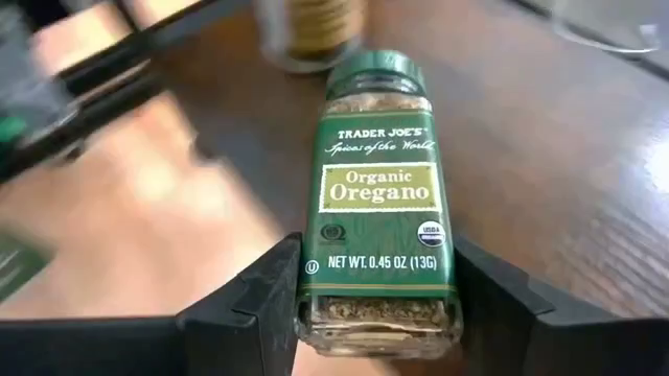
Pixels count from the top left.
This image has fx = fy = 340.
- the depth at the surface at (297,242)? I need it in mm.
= 96
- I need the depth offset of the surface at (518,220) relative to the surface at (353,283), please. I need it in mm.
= 59
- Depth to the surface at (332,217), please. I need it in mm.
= 95
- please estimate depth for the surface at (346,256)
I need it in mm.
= 88
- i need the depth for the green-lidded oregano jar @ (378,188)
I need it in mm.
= 98
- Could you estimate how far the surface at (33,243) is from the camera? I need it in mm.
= 245
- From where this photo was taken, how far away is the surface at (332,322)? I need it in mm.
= 82
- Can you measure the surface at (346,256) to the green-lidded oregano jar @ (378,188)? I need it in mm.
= 22
